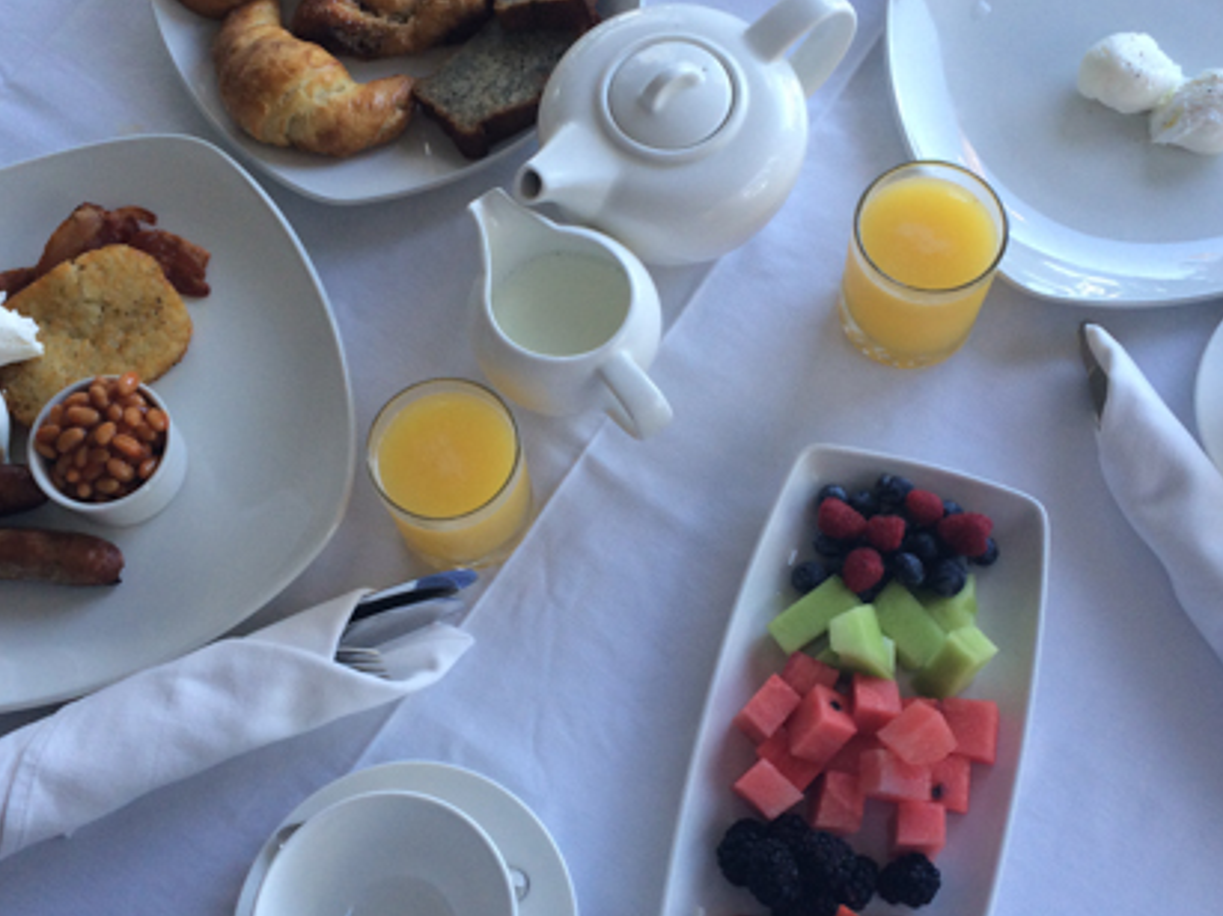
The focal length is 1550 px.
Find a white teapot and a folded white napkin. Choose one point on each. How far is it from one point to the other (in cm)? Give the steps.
White teapot: at (685, 123), depth ≈ 67.7 cm
Folded white napkin: at (144, 739), depth ≈ 65.9 cm
Gap across the image ≈ 35.3 cm
Depth gap = 67.7 - 65.9 = 1.8 cm
Straight-line distance = √(gap across the image² + depth gap²) = √(35.3² + 1.8²) = 35.3 cm
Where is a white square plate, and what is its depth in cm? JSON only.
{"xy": [968, 834], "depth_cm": 66.1}
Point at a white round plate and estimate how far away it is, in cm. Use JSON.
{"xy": [165, 560], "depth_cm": 72.7}
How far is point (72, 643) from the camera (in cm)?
70.9
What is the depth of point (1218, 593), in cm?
67.8
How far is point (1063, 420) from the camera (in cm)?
74.2
